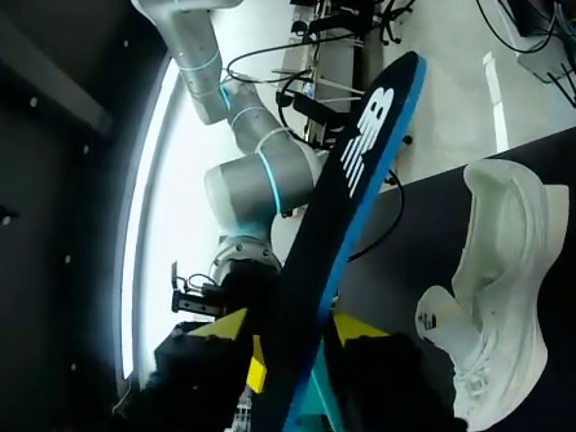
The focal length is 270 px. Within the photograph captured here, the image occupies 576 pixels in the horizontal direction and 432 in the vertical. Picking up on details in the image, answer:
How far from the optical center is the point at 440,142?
1560mm

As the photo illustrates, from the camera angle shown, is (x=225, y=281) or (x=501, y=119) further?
(x=501, y=119)

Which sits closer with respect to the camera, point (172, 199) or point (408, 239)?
point (408, 239)

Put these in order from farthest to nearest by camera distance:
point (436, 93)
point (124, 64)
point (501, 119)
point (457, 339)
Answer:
point (124, 64)
point (436, 93)
point (501, 119)
point (457, 339)

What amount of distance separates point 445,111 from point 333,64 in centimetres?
229.8

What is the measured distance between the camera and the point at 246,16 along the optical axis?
3250 mm

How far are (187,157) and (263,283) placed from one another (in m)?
3.27

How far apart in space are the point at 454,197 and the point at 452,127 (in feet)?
4.61

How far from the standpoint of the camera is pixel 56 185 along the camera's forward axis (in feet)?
7.37

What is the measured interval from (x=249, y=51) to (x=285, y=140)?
3598 mm

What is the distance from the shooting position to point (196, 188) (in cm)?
316.7

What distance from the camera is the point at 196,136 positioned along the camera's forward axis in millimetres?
3182

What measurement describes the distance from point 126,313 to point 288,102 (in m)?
2.93

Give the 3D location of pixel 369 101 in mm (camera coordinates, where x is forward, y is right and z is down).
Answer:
(131, 43, -60)

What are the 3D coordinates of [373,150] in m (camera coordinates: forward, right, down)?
(0.102, 0.034, -0.026)

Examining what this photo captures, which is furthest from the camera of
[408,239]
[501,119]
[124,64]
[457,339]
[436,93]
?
[124,64]

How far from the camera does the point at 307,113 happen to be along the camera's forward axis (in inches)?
88.29

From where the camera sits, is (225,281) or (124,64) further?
(124,64)

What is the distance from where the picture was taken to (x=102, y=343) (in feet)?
8.60

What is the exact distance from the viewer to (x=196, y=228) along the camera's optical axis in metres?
3.15

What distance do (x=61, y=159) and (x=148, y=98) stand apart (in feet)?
4.28

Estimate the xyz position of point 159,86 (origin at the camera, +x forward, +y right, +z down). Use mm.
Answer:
(2730, -1523, -1552)

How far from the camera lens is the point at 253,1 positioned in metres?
3.26
